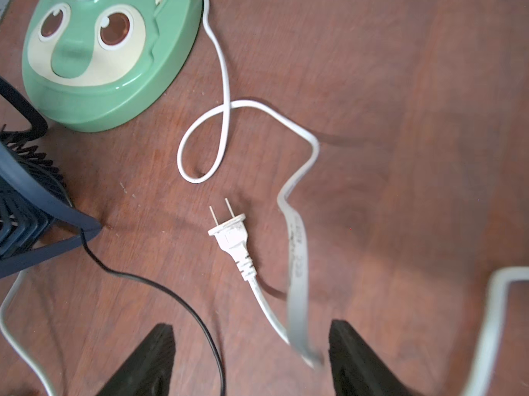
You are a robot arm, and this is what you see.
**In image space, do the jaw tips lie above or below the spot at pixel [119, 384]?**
In the frame, the jaw tips are above the spot at pixel [119, 384].

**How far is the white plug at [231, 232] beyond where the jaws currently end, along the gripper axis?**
Close to 94 millimetres.

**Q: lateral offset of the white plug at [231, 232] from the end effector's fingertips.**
Maybe 20 millimetres left.

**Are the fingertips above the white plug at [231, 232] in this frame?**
No.

